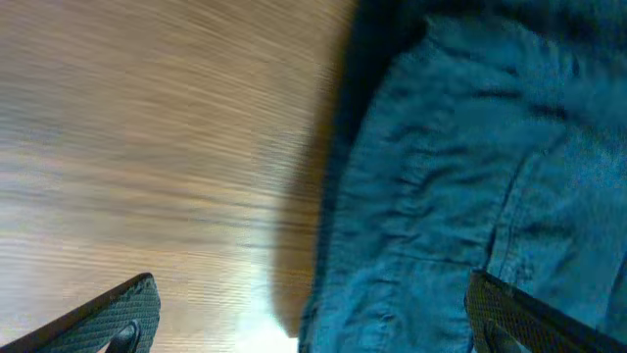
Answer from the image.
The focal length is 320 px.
depth from camera for the point at (185,171)
I need it in centimetres. Round it.

14cm

depth from camera for the point at (136,240)
I need it in centimetres. Round it.

14cm

depth from camera for the point at (321,165)
I need it in centimetres. Round it.

16cm

depth from camera for the shorts at (442,196)
I need it in centimetres. Round it.

19cm

depth from camera for the point at (500,256)
I need it in centimetres. Round it.

22cm

